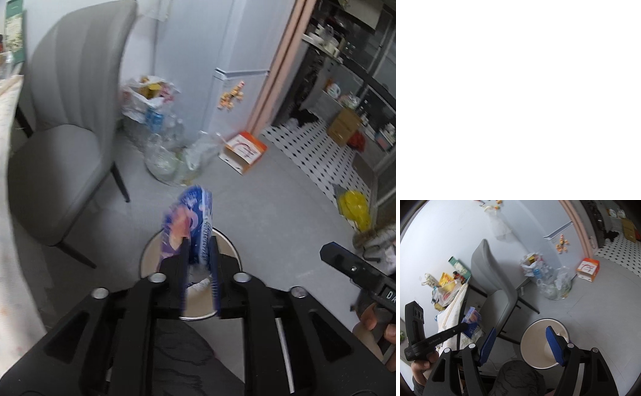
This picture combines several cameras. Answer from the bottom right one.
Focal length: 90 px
[request] Judge whether the spot at pixel (587, 290) lies more than 0.4 m away from the camera. True or false?
[reply] true
[request] What's the distance to the spot at pixel (508, 268) from the camera position? I need it in meters. No need to be exact.
[reply] 1.17 m
[request] I need to know which is nearer the camera, the spot at pixel (515, 375) or the bin @ (531, 345).
[reply] the spot at pixel (515, 375)
[request] Is the spot at pixel (461, 358) at a shallower depth than the spot at pixel (518, 283)? True or false?
[reply] true
